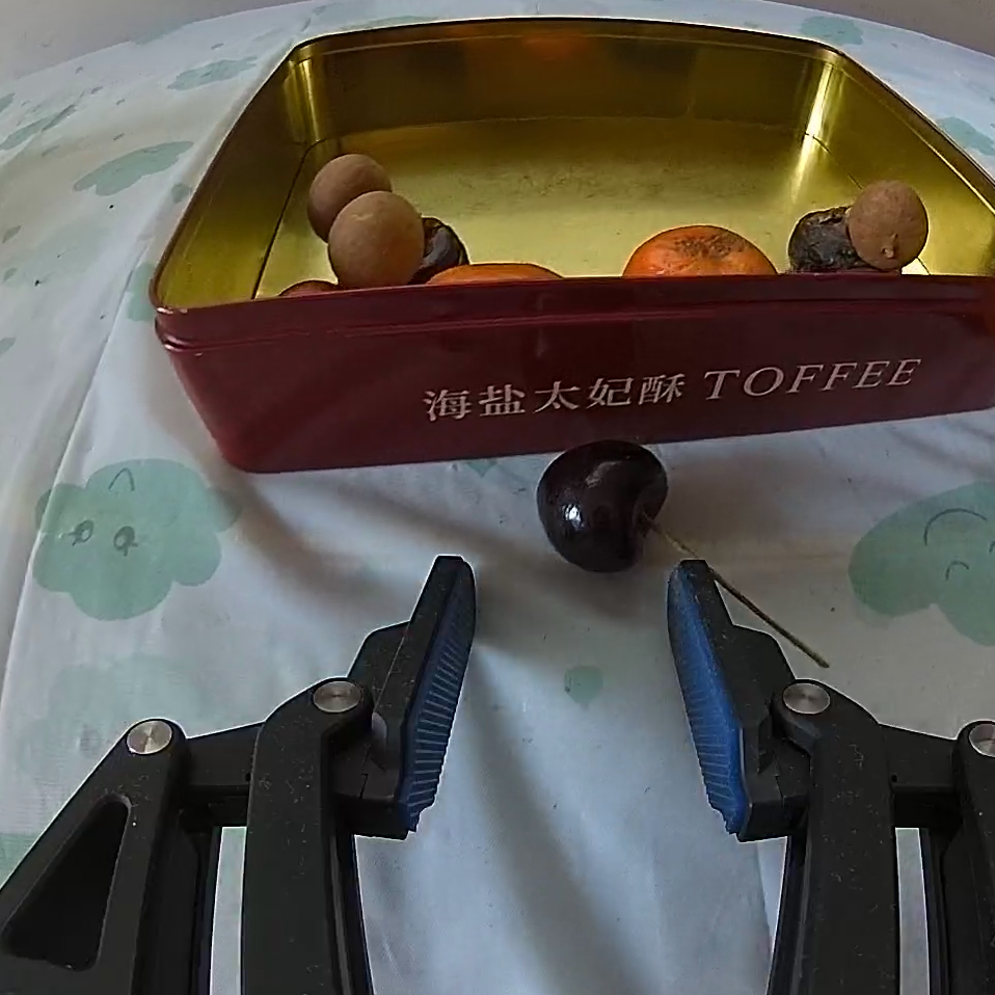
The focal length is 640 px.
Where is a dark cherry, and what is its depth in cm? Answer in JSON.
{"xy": [603, 505], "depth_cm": 12.2}
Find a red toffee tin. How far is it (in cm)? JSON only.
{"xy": [615, 392], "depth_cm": 13.8}
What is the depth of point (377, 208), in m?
0.140
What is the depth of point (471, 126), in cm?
25.7
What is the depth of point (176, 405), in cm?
15.5
